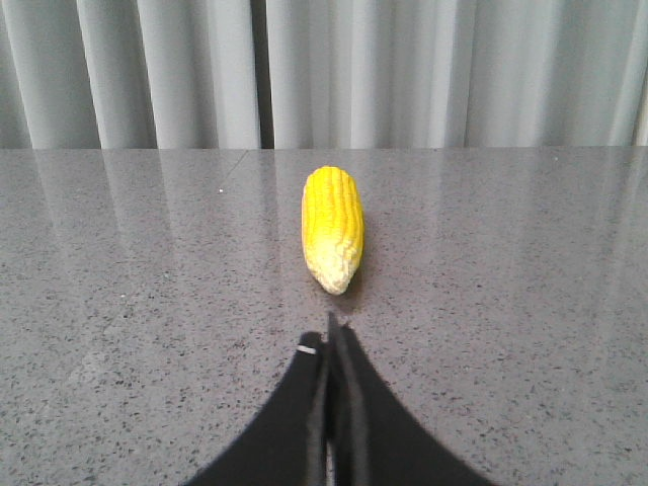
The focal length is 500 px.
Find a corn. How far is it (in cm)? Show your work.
Position in the image: (331, 207)
Edges: (302, 230), (362, 230)
Size in the image = 362 - 302 = 60 px
Actual size ≈ 4.3 cm
Distance = focal length · actual size / size in the image = 500 · 4.3 / 60 = 35.8 cm
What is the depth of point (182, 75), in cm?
72.6
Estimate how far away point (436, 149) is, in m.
0.71
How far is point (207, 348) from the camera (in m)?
0.28
